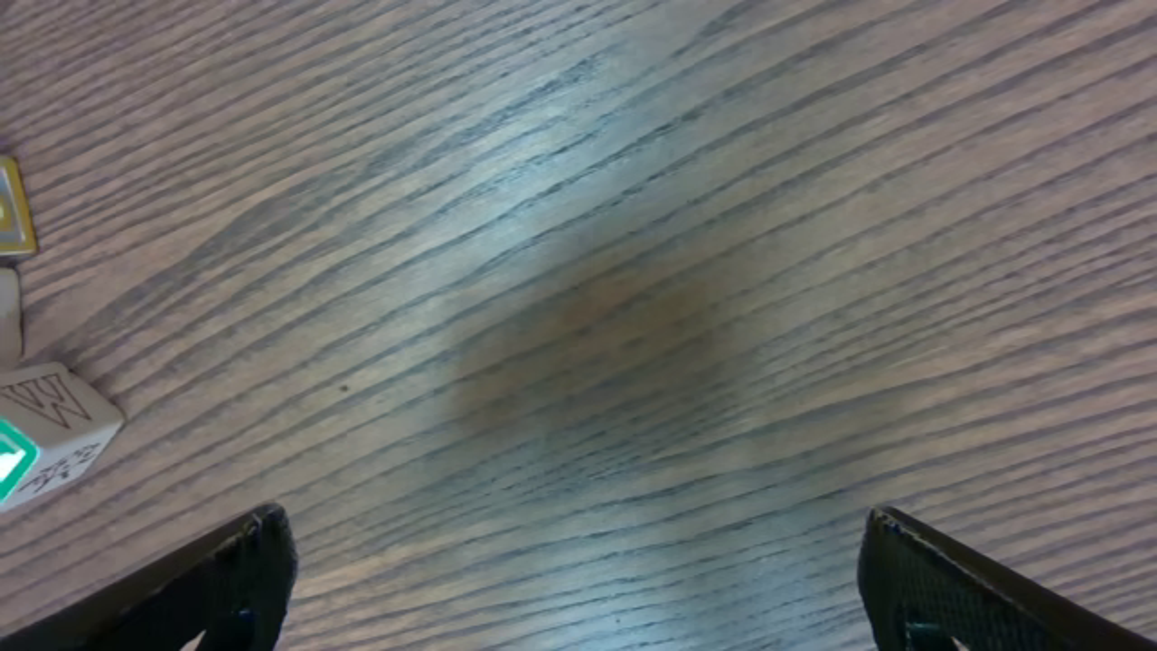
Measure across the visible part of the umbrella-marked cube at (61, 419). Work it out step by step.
Real span ≈ 3.8 cm
Opposite edges: (61, 366), (61, 485)
Span in the image = 485 - 366 = 119 px
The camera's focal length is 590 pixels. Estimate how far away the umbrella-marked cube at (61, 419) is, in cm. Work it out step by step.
Distance = focal length × real span / span in the image = 590 × 3.8 / 119 = 18.8 cm
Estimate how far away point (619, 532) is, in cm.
19.4
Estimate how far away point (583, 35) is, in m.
0.172
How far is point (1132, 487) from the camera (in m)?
0.182
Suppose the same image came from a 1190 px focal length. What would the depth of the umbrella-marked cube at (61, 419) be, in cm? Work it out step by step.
Distance = focal length × real span / span in the image = 1190 × 3.8 / 119 = 38.0 cm
